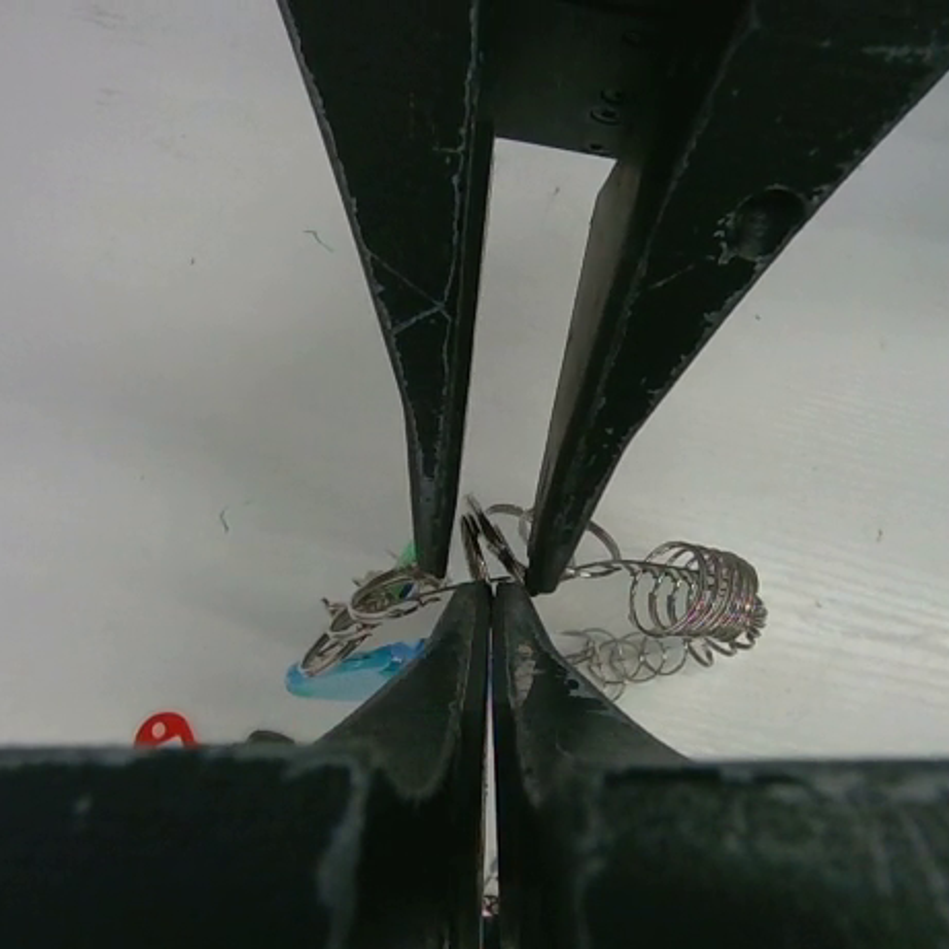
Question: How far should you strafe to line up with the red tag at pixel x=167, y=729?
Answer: Left by 12.5 centimetres.

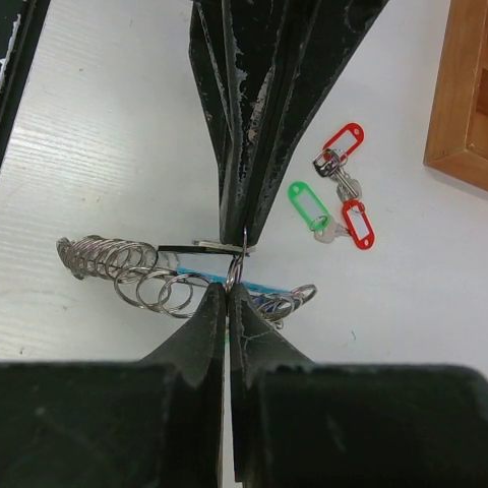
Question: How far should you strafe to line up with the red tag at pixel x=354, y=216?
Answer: Right by 11.2 centimetres.

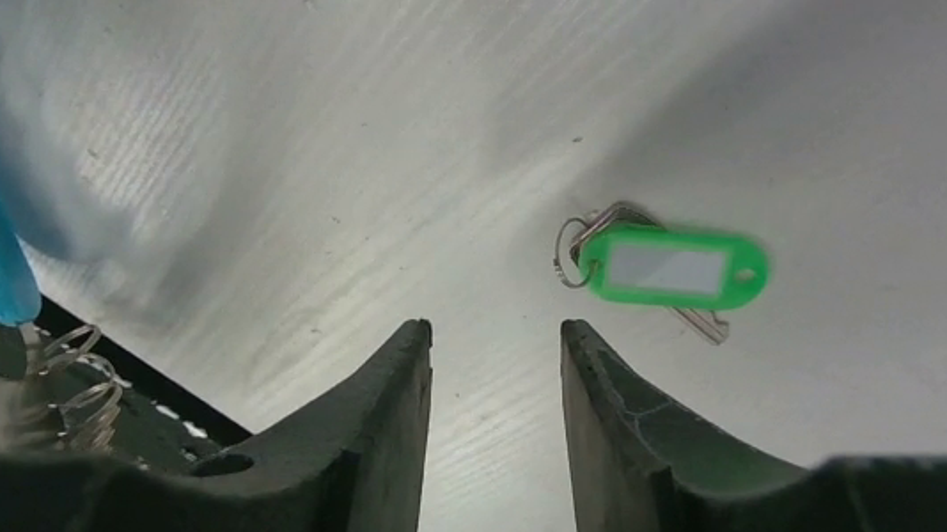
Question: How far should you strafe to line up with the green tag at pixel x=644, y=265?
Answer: Right by 3.9 centimetres.

